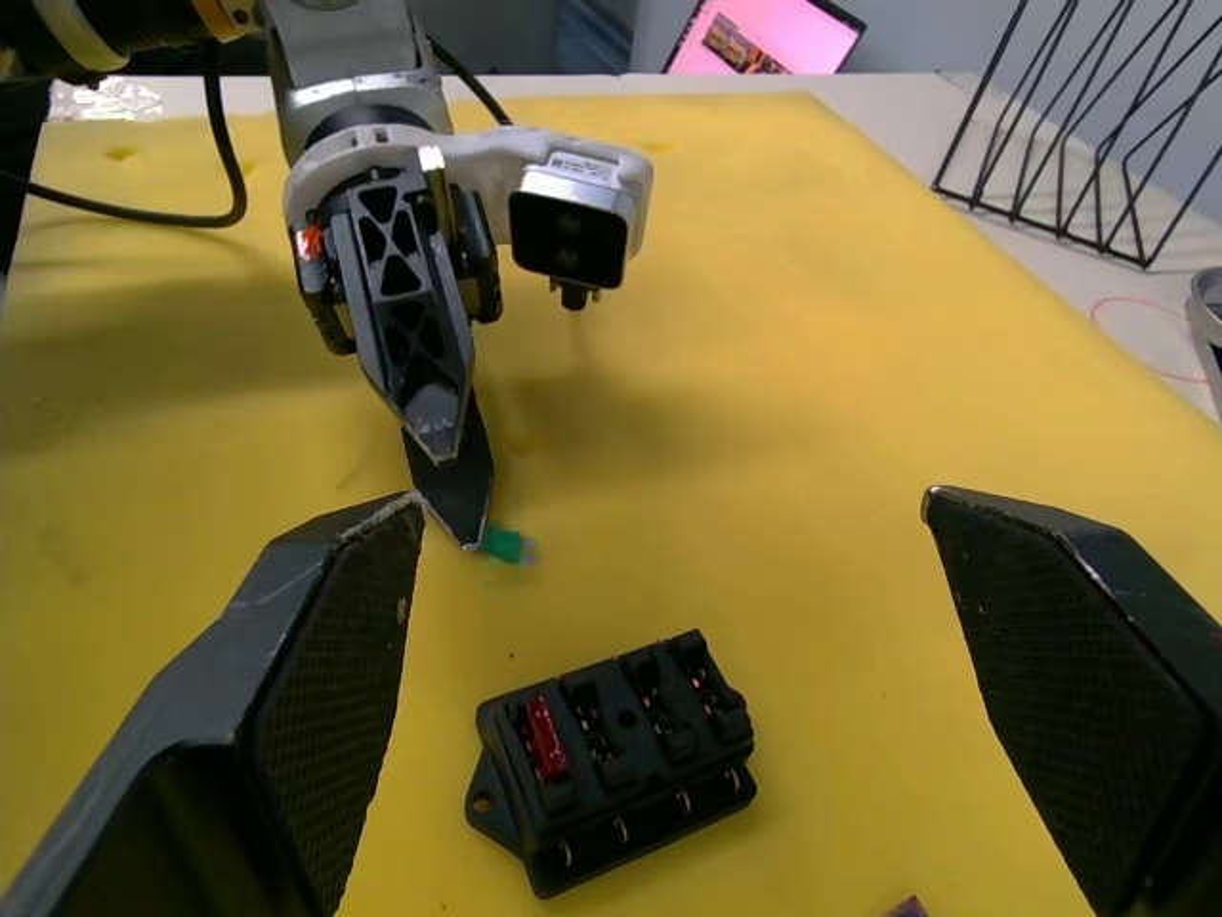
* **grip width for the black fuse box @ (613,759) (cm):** 4.8
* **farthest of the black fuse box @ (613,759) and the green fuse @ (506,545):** green fuse
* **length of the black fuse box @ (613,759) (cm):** 7.6
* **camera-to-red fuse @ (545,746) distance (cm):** 17.9
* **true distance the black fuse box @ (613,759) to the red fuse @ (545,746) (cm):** 1.8
